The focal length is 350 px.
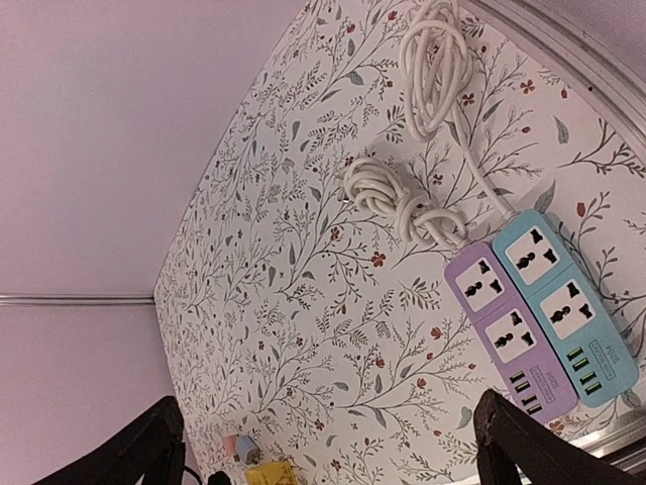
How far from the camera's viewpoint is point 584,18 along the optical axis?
200mm

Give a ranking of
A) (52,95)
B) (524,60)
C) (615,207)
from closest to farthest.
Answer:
(615,207)
(524,60)
(52,95)

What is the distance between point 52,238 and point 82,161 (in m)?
0.28

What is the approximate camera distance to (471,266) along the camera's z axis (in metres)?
0.27

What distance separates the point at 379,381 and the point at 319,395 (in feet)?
0.36

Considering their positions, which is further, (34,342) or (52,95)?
(34,342)

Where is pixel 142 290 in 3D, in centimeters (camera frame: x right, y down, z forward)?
(-60.8, 16.6, 103.7)

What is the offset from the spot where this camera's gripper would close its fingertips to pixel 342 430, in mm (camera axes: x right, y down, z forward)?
(22, 194, 308)

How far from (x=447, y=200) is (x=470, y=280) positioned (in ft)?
0.29

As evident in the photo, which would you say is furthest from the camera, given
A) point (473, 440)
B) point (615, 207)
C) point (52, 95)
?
point (52, 95)

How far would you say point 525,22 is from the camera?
0.822 feet

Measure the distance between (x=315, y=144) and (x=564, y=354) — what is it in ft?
1.28

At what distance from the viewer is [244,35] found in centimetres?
52.4

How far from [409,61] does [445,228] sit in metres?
0.16

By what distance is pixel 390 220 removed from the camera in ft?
1.20

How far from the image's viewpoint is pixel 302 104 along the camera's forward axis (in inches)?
19.46

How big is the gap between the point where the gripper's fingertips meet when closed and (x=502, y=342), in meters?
0.20

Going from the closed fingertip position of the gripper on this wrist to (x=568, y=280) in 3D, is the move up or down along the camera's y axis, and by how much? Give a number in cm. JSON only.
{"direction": "up", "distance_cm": 2.4}

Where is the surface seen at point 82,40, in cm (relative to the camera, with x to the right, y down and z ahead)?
(-38.8, -31.9, 39.2)

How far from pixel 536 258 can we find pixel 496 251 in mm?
34

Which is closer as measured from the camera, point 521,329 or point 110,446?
point 110,446

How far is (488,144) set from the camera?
285 millimetres

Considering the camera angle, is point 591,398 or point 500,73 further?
point 500,73

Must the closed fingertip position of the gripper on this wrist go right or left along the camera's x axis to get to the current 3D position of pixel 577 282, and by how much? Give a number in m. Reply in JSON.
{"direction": "right", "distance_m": 0.179}

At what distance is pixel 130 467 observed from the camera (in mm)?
61

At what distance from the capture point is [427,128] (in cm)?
26.5

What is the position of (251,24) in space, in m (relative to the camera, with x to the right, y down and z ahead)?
(-0.126, -0.375, 0.510)
